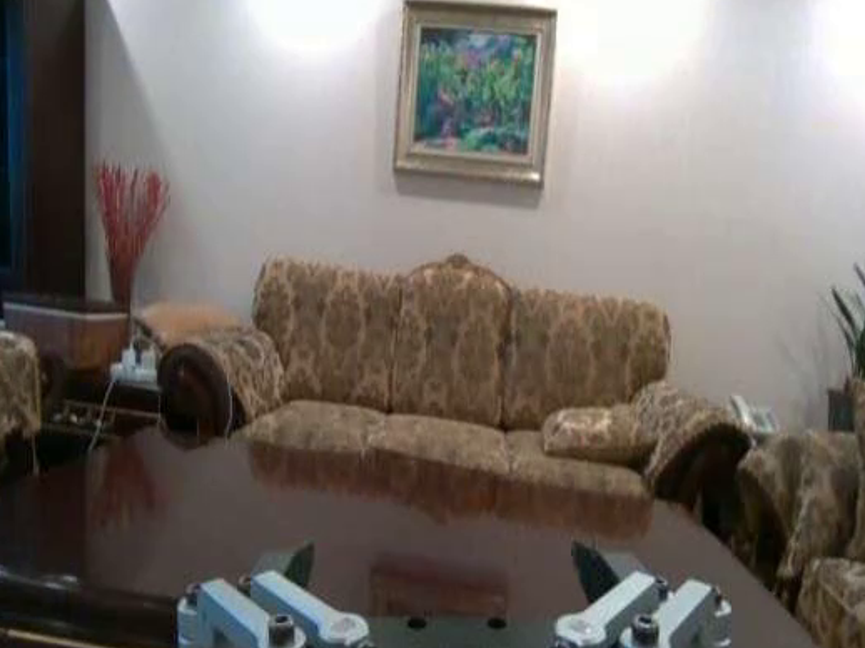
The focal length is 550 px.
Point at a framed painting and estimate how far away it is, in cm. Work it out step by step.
Pixel: (475, 64)
Endpoints: (400, 86), (550, 97)
Apparent size = √((550 − 400)² + (97 − 86)²) = 150 px
Real size ≈ 76.3 cm
Distance from the camera = focal length × real size / apparent size = 550 × 76.3 / 150 = 279.8 cm
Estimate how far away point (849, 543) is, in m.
1.530
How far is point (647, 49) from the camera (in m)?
2.671
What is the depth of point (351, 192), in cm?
290.6
